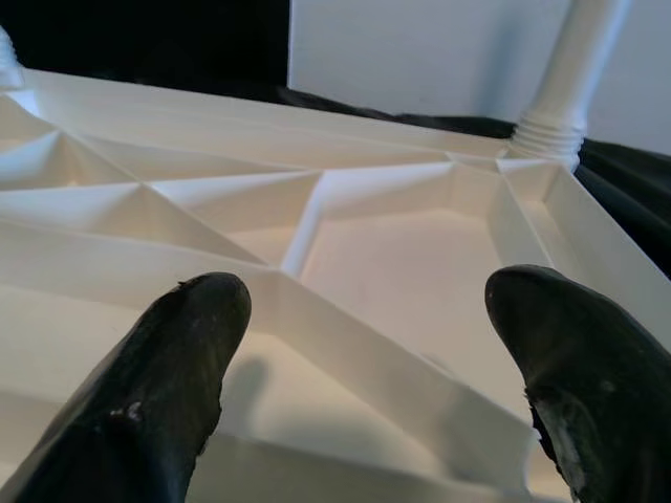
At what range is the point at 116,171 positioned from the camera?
0.231 meters

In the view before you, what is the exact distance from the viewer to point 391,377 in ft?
0.451

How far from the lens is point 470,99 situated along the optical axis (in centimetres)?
49.9

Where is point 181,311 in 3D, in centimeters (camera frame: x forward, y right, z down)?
(7.5, -2.7, 1.2)

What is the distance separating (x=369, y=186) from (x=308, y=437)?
0.163 meters

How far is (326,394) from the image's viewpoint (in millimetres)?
138

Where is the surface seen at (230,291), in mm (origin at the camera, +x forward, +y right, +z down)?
(92, -23, 10)

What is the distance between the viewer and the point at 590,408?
0.214 ft

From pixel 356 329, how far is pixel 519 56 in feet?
1.458

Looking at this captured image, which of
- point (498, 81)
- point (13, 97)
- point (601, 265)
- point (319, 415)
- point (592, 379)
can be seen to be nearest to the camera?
point (592, 379)

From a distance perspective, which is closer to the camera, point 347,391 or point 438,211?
point 347,391

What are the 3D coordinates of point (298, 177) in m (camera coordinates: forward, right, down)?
(0.243, -0.022, -0.039)

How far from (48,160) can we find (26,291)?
0.384ft

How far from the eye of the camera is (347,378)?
0.479ft

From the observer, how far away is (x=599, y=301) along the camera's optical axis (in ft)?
0.256

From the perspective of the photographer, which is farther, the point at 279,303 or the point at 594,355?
the point at 279,303

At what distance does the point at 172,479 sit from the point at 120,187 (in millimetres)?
171

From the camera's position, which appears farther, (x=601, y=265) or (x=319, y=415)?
(x=601, y=265)

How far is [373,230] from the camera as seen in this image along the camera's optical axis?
0.768ft

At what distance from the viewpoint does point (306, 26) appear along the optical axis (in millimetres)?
513

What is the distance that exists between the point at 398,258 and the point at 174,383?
15.6 cm

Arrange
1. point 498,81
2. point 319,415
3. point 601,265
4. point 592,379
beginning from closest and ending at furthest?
point 592,379 → point 319,415 → point 601,265 → point 498,81

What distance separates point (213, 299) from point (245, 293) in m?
0.020
